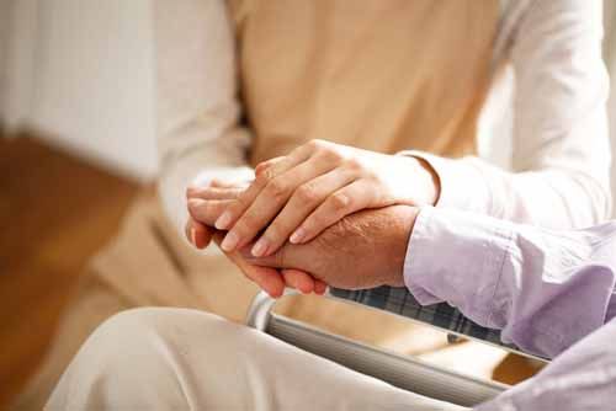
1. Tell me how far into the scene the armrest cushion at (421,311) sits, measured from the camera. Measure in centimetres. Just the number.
82.0
